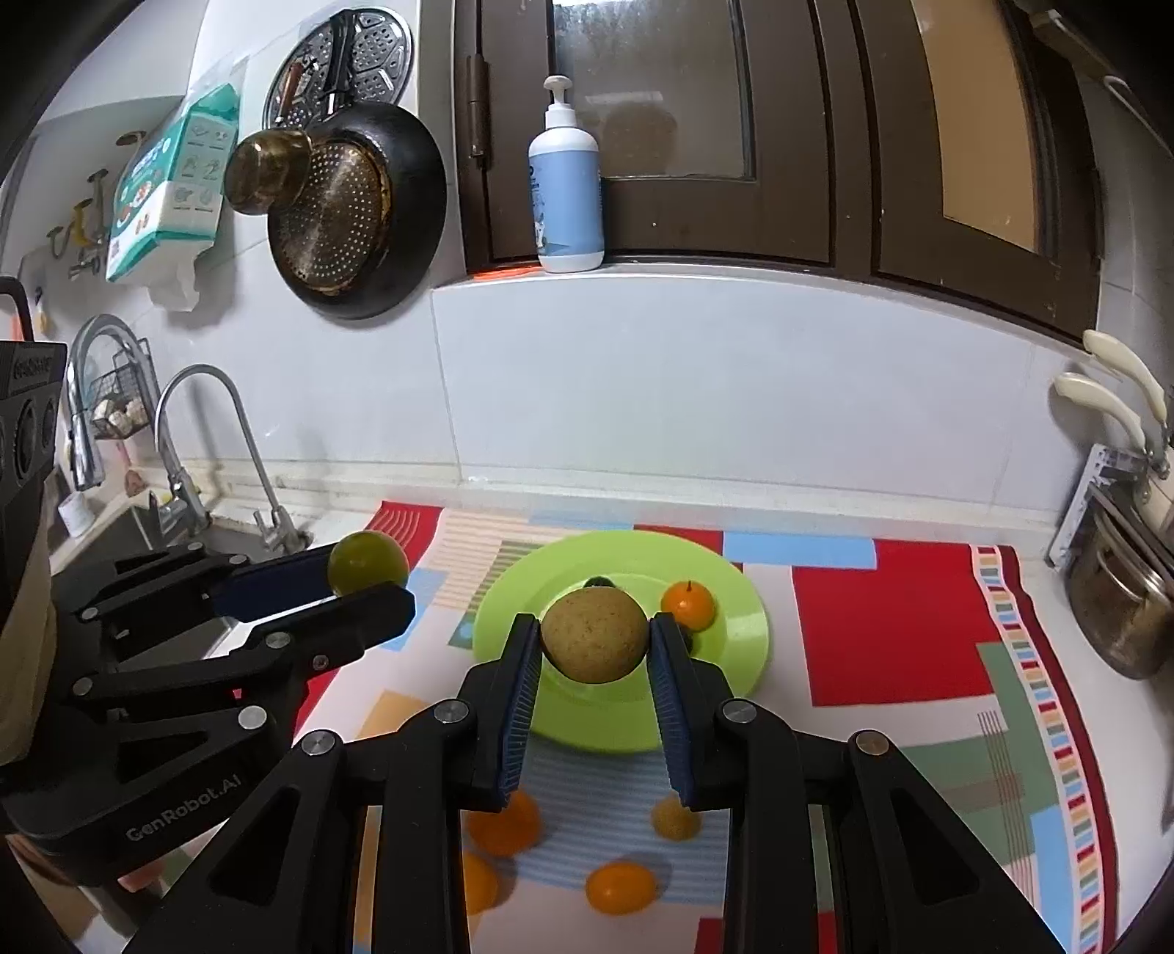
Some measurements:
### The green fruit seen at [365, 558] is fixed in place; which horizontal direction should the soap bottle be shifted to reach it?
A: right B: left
B

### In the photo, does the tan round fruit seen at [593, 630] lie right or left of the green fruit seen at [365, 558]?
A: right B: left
A

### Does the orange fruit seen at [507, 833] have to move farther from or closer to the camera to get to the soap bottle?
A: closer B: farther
B

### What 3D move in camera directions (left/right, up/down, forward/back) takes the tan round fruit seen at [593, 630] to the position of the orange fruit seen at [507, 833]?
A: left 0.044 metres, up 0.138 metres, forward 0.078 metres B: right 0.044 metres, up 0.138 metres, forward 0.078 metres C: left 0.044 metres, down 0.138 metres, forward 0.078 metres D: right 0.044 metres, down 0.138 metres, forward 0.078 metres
C

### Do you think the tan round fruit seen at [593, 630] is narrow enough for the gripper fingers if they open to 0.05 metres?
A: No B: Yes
B

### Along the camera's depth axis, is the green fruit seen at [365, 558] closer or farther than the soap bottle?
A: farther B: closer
B

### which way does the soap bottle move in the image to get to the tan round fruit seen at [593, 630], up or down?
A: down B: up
A

